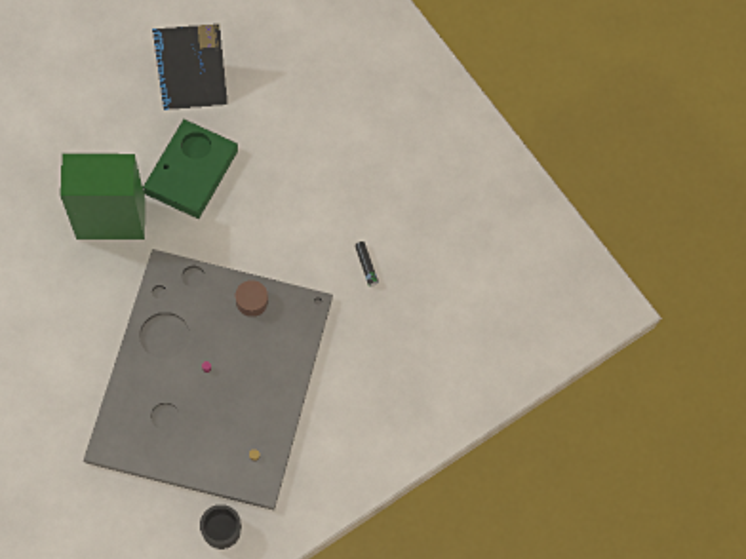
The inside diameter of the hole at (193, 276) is 0.022 metres.
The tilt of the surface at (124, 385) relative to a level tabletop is 0°.
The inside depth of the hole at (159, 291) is 0.006 metres.
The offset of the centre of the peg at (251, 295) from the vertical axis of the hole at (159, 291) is 0.087 metres.
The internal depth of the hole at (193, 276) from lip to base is 0.007 metres.
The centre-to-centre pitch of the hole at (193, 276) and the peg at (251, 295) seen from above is 0.061 metres.
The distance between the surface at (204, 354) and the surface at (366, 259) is 0.179 metres.
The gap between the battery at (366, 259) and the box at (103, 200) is 0.200 metres.
